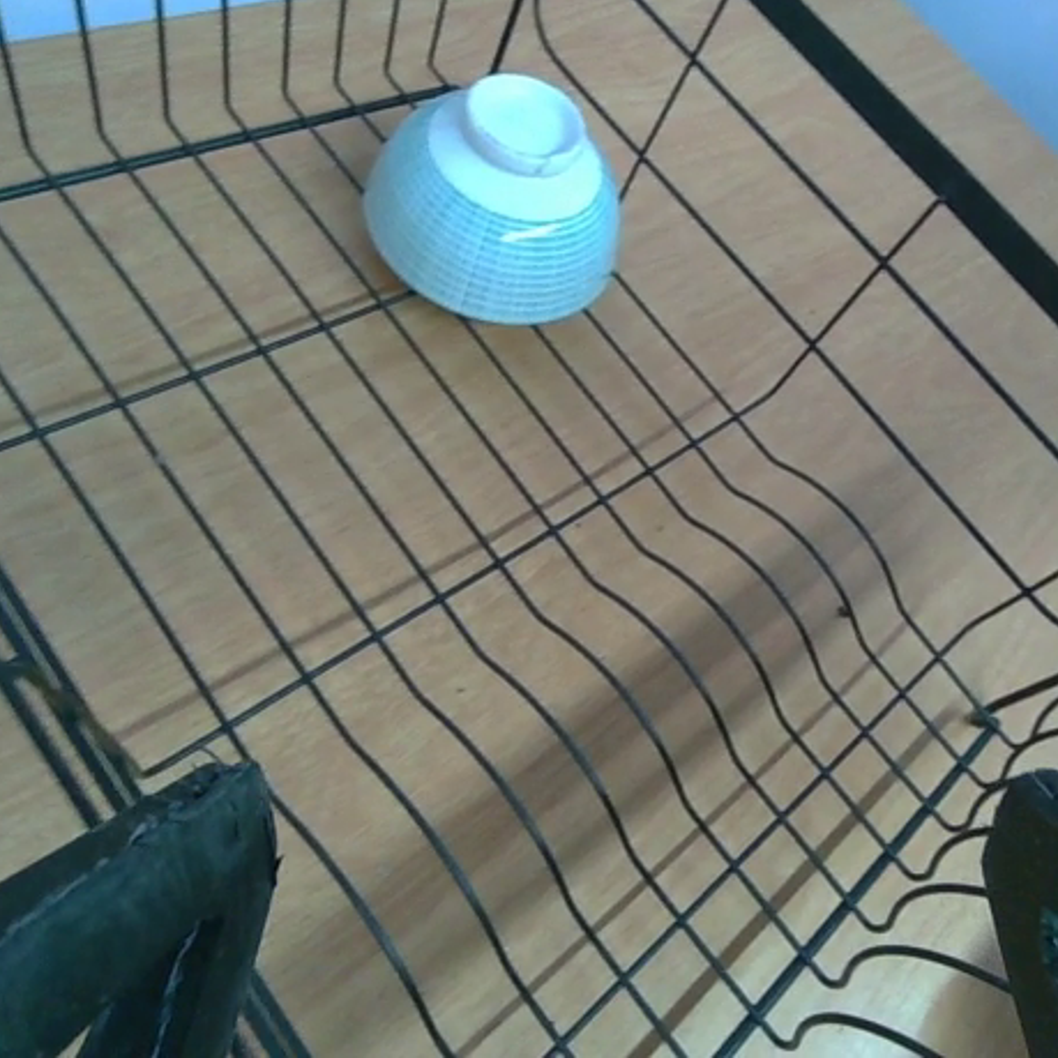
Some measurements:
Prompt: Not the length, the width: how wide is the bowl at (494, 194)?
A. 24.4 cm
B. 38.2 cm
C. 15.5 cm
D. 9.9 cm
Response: D. 9.9 cm

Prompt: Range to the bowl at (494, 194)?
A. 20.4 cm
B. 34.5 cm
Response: B. 34.5 cm

